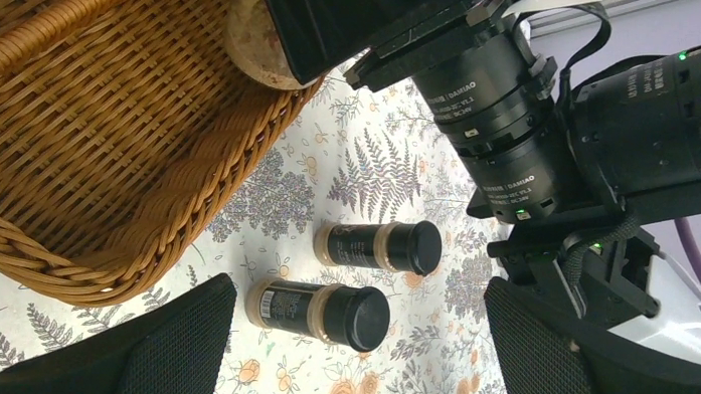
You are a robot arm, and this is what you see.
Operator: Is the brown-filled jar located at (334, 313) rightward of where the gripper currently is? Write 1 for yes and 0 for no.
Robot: 0
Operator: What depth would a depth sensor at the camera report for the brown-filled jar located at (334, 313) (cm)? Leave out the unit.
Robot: 26.6
